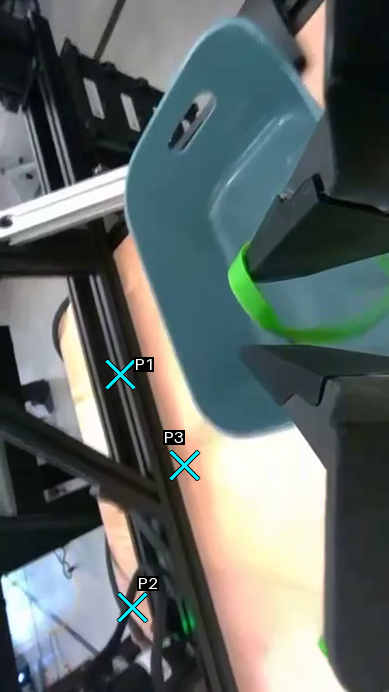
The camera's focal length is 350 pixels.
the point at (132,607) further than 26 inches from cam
no
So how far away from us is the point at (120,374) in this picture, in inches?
roughly 12.0 inches
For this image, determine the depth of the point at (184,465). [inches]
roughly 11.0 inches
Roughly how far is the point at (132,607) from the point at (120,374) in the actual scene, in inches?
roughly 8.2 inches
